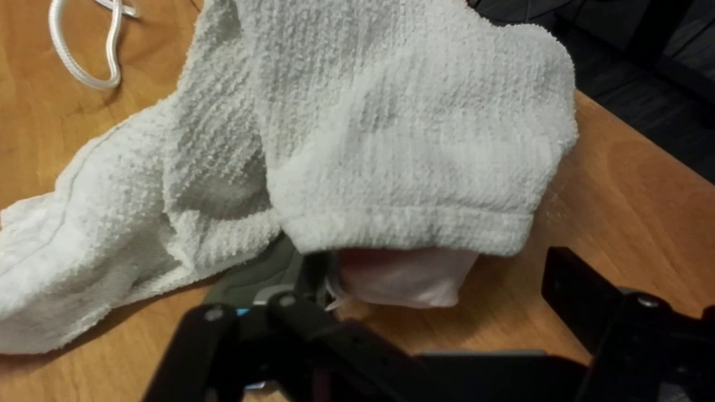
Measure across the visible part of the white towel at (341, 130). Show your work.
Real size ≈ 23.9 cm
Edges: (55, 190), (573, 82)
Size in pixels = √((573 - 55)² + (190 - 82)²) = 529 px
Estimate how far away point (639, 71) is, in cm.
120.7
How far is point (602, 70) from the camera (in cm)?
123.1
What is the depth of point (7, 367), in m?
0.209
